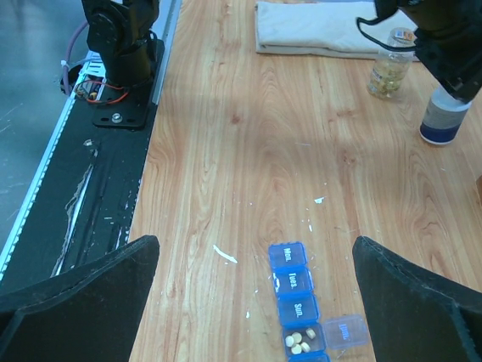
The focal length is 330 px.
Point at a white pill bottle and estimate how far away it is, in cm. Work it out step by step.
Position in the image: (445, 112)
Endpoints: (426, 110), (459, 127)
Size in pixels = sqrt((459 - 426)**2 + (127 - 110)**2) = 37 px
Physical size ~ 5.1 cm
Distance from the camera = focal length * physical size / size in pixels = 330 * 5.1 / 37 = 45.5 cm
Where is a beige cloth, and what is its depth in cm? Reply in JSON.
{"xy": [317, 29], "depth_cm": 57.2}
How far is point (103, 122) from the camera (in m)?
0.447
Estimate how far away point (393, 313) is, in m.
0.104
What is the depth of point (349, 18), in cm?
59.8
